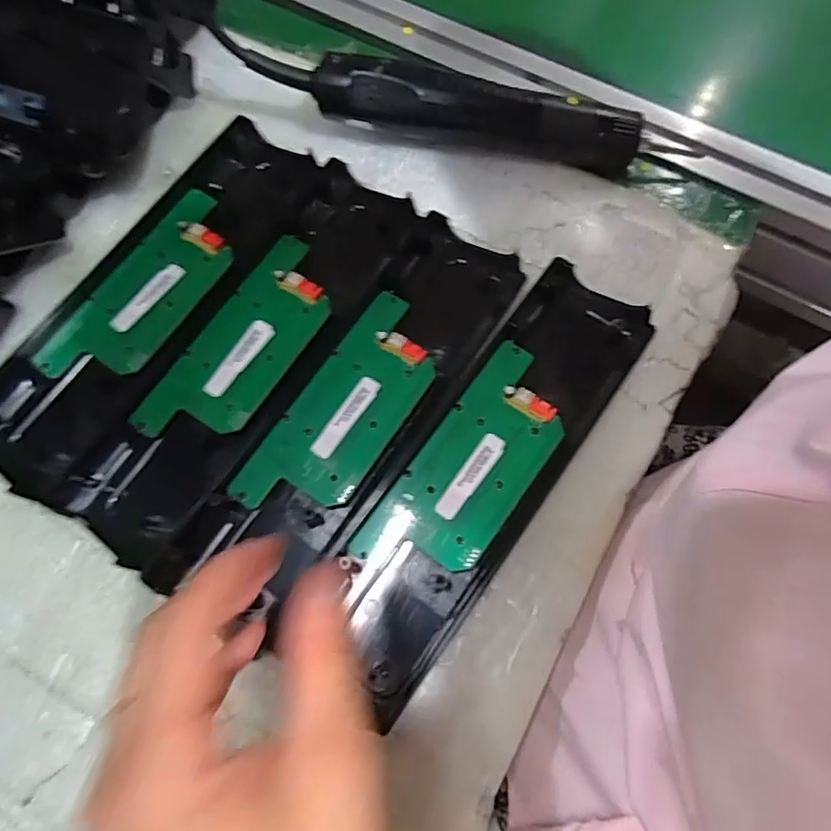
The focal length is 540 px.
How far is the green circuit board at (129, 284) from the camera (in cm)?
31.3
